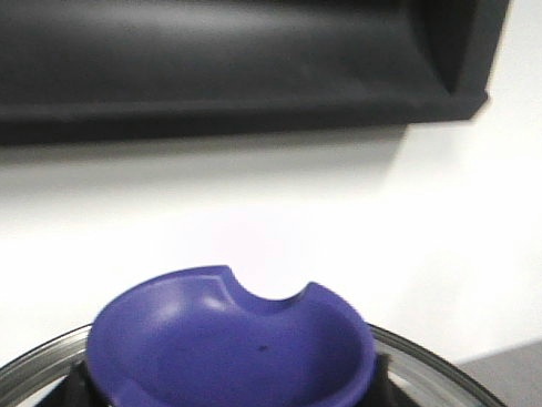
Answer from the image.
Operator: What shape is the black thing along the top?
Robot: It is a long, straight horizontal bar or ledge.
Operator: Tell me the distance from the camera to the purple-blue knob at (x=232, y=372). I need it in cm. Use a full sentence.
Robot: The purple-blue knob at (x=232, y=372) lies at roughly 11.7 cm from the camera.
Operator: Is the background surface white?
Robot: Yes, the surface in the background is mostly white.
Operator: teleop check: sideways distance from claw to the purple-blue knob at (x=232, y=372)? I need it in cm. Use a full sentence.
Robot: Laterally, the purple-blue knob at (x=232, y=372) lies away from the gripper tips by 0.1 cm to the right.
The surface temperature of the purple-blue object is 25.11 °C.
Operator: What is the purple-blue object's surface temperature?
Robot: Its surface temperature is 25.11 °C.
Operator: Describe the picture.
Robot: A glossy purple-blue rounded object with a notch in its top edge sits in front of a round, rimmed item, with a white surface and a black ledge behind it.
